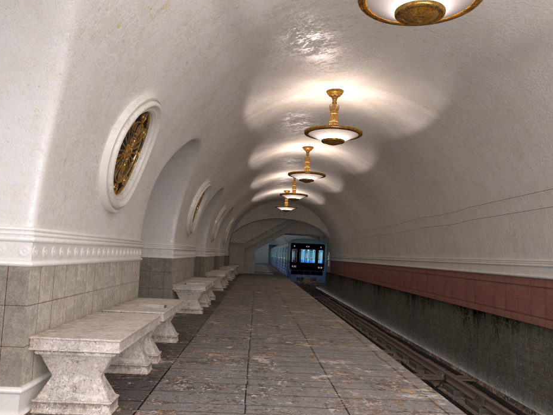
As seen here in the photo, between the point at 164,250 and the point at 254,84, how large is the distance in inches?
139

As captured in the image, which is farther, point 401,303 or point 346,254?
point 346,254

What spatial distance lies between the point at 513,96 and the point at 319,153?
814cm

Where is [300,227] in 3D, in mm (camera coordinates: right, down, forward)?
(1387, 1143, 30697)

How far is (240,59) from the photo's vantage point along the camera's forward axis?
6.51 m

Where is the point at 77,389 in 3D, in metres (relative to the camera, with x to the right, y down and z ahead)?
(-1.35, 1.23, 3.56)

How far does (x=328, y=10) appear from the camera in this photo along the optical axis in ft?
19.9

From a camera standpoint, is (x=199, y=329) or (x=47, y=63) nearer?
(x=47, y=63)

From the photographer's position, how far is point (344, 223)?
22566 mm

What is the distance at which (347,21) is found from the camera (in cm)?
642

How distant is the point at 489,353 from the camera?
367 inches

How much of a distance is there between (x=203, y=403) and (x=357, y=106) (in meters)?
7.16

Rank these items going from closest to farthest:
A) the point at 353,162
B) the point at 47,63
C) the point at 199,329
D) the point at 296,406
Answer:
the point at 47,63, the point at 296,406, the point at 199,329, the point at 353,162

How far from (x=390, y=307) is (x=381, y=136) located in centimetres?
693

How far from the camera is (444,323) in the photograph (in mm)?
11537

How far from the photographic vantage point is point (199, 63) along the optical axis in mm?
5725

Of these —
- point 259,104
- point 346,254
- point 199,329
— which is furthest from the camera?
point 346,254

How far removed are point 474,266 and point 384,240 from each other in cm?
683

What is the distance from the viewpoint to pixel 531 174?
293 inches

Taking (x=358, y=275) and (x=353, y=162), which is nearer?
(x=353, y=162)

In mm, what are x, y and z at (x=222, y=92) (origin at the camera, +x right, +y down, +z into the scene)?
(-730, -1567, 7206)

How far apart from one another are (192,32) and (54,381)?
3227 mm

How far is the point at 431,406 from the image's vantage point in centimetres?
412
